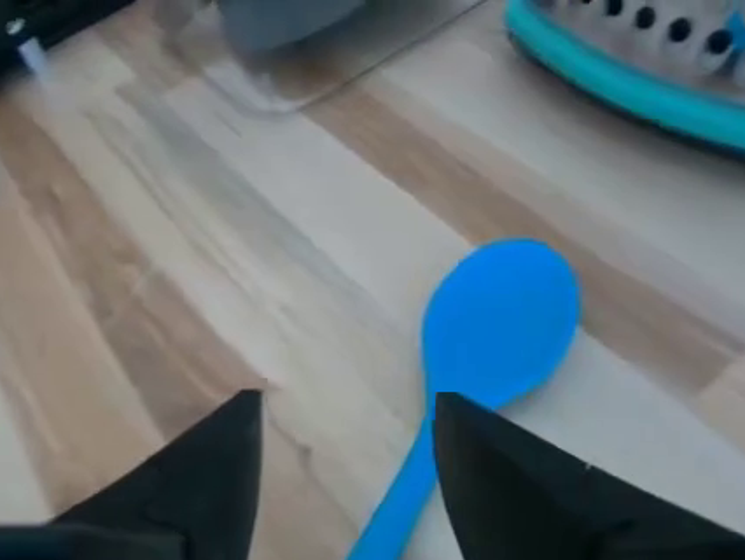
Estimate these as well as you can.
**Question:** left/right distance from the fingertips to the blue spoon located at 501,326
**Answer:** Should be 5 cm to the right.

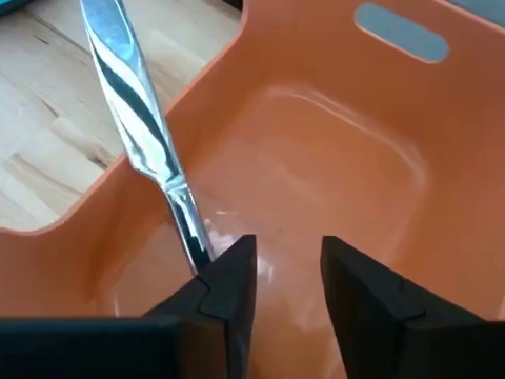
**Question:** left/right distance from the fingertips to the silver metal utensil located at 137,105
**Answer:** Should be 5 cm to the left.

